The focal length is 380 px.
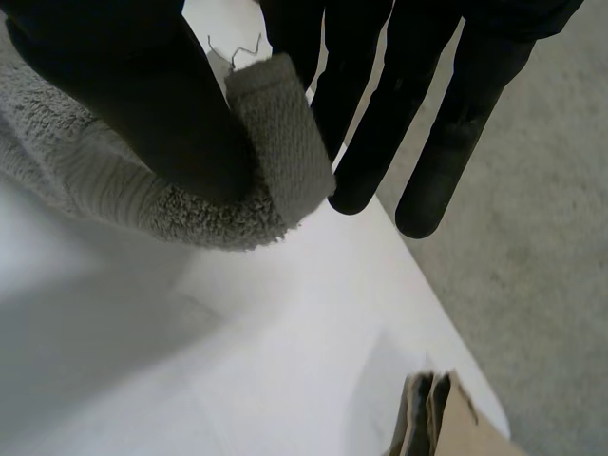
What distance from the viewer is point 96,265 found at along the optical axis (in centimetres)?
22.7

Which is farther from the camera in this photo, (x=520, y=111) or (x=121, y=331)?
(x=520, y=111)

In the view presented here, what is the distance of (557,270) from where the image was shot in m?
0.568

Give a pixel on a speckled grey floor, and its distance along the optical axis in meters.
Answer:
(541,286), 0.582 meters

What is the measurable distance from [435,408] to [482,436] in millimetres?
62

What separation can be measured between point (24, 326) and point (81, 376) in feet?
0.124

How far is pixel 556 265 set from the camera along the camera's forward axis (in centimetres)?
56.8

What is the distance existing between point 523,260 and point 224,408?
53.3cm

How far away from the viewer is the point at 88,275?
220 millimetres

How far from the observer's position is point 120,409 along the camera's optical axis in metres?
0.199

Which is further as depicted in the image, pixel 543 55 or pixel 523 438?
pixel 523 438

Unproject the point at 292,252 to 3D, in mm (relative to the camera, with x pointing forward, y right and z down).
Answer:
(387, -9, 28)

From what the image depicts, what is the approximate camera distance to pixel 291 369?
303 mm

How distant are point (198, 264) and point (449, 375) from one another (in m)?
0.285

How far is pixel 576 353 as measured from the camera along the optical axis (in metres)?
0.576

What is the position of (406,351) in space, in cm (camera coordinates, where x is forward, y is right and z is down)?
(46.0, 13.0, 15.7)

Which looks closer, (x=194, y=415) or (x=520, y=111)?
(x=194, y=415)

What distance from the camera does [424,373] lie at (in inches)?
17.43
